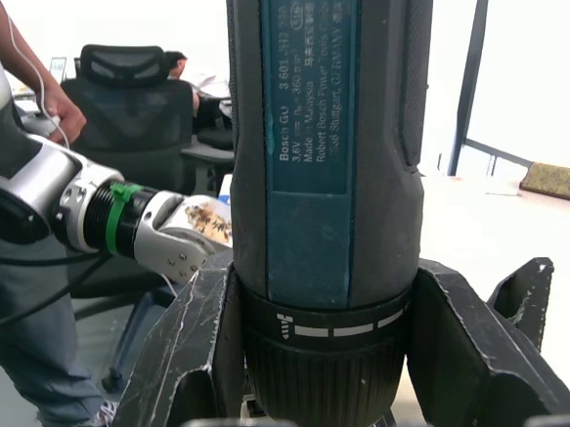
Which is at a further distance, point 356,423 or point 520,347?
point 356,423

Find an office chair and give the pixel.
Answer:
(142,95)

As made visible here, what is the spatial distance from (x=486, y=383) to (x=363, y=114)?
1.78 inches

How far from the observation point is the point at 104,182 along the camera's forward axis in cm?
29.2

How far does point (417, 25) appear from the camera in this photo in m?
0.061

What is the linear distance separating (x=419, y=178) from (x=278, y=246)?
0.028 meters

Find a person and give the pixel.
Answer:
(67,116)

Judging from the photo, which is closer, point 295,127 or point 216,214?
point 295,127

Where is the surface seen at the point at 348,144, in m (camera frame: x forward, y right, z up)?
(0.062, 0.010, 0.011)

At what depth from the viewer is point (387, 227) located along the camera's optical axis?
6.6 centimetres

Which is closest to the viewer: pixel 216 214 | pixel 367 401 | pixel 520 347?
pixel 520 347

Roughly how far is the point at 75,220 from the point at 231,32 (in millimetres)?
261

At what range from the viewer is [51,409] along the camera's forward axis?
87.0cm

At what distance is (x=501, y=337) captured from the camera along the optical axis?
0.196 ft

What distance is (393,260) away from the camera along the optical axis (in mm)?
69

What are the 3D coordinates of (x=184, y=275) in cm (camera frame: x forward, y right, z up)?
(27.1, -7.0, -4.4)

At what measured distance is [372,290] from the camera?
0.069 meters

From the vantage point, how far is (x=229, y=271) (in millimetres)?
78
